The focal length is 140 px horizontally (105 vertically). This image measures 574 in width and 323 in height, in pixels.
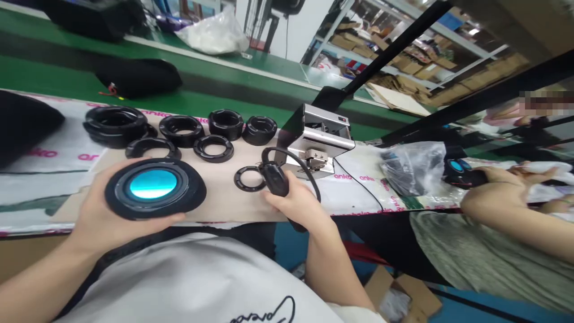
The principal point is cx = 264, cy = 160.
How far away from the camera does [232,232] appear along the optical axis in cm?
40.1

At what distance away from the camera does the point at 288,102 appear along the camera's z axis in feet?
1.78

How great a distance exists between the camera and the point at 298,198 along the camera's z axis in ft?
0.73

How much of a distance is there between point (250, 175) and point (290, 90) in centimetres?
53.5

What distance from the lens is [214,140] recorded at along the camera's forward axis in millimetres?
319

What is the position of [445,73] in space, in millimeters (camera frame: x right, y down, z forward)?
(2269, -1442, 1758)

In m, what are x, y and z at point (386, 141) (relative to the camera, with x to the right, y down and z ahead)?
(0.452, -0.089, 0.525)

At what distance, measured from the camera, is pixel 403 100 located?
0.94 m

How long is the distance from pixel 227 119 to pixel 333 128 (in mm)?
268

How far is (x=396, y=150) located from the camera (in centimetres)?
47.7

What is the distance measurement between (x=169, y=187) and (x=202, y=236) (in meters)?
0.35

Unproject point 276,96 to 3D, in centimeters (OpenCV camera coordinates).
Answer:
(4.2, -32.9, 55.2)

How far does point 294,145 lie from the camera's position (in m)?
0.31

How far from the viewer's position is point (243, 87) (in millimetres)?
530

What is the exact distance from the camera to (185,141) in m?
0.32
